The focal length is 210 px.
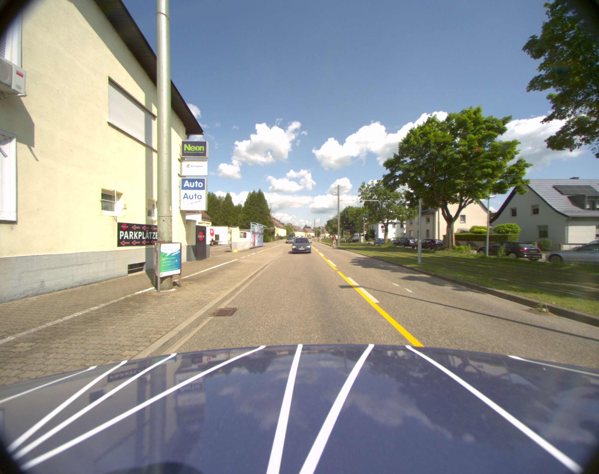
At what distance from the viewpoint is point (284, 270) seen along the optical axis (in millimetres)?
10719

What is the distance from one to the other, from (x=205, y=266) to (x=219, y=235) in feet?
74.9

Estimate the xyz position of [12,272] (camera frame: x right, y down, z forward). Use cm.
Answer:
(-600, 69, 437)

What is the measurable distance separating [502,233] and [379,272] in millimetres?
26633

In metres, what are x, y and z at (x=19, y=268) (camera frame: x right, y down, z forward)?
(-5.99, 0.61, 4.49)

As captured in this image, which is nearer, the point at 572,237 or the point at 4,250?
the point at 4,250

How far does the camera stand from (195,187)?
10.3 metres

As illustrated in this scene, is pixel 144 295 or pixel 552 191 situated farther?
pixel 552 191

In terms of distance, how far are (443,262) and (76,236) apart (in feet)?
57.6

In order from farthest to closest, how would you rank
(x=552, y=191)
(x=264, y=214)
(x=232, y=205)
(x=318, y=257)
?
(x=232, y=205) > (x=264, y=214) > (x=552, y=191) > (x=318, y=257)

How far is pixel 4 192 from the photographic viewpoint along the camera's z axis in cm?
430

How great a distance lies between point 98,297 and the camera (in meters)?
5.35

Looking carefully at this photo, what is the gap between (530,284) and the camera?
7580 millimetres

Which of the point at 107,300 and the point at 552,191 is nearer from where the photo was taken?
the point at 107,300

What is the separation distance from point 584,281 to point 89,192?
17.5 meters

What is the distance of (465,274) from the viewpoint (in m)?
9.37

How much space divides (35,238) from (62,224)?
66cm

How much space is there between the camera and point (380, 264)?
1265 cm

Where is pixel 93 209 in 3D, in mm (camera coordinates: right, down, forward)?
(-6008, -859, 6094)

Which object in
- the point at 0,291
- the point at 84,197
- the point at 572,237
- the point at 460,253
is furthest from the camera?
the point at 572,237

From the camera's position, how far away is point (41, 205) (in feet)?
16.1

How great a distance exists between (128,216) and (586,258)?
71.0ft

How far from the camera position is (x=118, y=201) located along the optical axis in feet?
23.0
